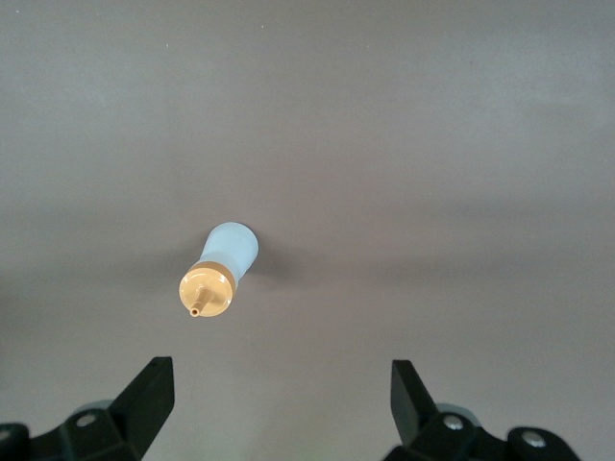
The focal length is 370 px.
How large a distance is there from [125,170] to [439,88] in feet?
1.374

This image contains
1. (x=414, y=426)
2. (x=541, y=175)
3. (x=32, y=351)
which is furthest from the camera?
(x=32, y=351)

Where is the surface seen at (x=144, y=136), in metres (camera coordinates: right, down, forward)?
(-0.213, -0.123, 0.476)

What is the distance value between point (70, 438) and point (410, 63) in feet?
1.590

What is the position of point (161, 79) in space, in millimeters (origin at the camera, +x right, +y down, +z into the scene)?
(-184, -190, 458)

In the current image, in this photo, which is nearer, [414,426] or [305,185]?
[414,426]

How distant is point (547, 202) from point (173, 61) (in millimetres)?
524

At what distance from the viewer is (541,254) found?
1.727 feet

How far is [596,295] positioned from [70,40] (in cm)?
79.0

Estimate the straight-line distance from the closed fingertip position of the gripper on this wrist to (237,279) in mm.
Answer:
243

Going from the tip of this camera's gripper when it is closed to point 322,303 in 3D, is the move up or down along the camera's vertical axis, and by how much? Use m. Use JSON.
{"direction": "down", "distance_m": 0.045}

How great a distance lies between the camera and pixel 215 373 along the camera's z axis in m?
0.568

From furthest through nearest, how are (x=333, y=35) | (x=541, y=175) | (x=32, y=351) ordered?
(x=32, y=351)
(x=541, y=175)
(x=333, y=35)

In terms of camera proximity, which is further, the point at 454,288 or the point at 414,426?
the point at 454,288

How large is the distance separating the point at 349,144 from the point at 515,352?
41.0cm

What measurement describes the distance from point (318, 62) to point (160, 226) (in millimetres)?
298

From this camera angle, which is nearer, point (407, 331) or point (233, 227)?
point (233, 227)

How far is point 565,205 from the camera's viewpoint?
20.01 inches

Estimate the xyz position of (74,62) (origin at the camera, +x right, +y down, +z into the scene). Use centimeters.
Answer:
(-28.9, -20.8, 45.2)

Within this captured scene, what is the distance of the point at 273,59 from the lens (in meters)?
0.454

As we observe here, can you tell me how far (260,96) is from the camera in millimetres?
465

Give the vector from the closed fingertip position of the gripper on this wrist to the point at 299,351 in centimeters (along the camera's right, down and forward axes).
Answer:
(-0.5, 12.0, 39.6)

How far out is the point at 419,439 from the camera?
0.099 m

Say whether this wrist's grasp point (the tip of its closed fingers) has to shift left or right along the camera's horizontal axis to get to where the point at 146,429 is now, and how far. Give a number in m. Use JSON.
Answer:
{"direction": "left", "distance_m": 0.045}

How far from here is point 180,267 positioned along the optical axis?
0.522m

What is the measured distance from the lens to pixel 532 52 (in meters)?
0.457

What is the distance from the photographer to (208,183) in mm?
493
